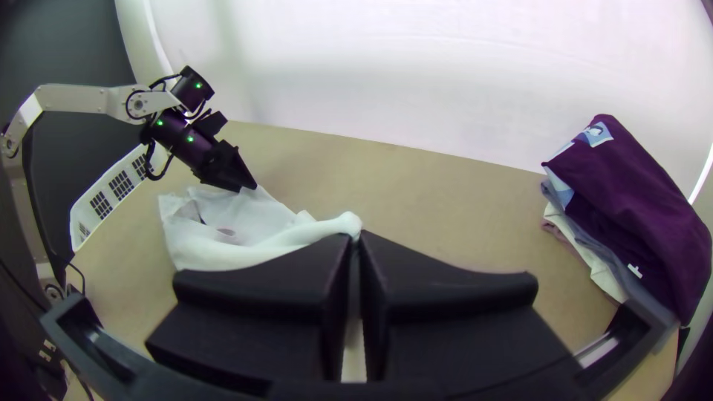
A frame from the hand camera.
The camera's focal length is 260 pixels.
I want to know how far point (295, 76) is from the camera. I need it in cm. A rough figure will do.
It's 60 cm away.
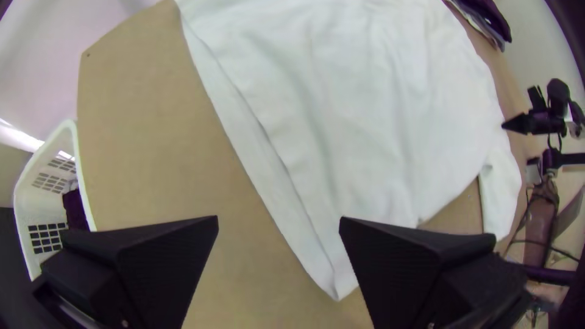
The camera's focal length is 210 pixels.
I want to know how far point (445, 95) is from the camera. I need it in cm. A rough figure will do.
It's 25 cm away.
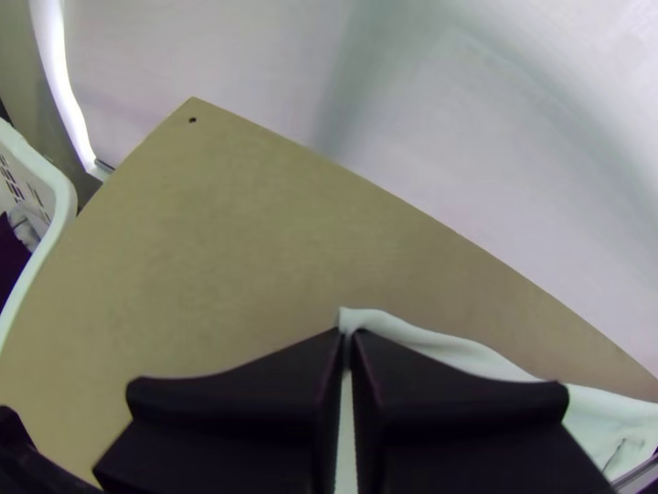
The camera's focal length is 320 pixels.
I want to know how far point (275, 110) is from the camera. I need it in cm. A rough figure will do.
It's 31 cm away.
